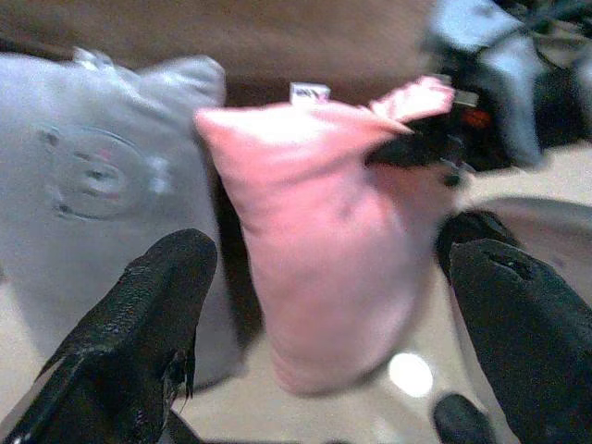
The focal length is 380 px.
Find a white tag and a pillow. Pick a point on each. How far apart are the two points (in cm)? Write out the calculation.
White tag: pixel (302, 92), depth: about 34.7 cm
Pillow: pixel (339, 230), depth: about 35.6 cm
Gap across the image: about 13.2 cm
Depth gap = 35.6 - 34.7 = 0.9 cm
Distance = sqrt(gap across the image^2 + depth gap^2) = sqrt(13.2^2 + 0.9^2) = 13.2 cm
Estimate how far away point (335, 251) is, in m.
0.367
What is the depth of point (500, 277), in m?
0.079
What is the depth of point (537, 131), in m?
0.221
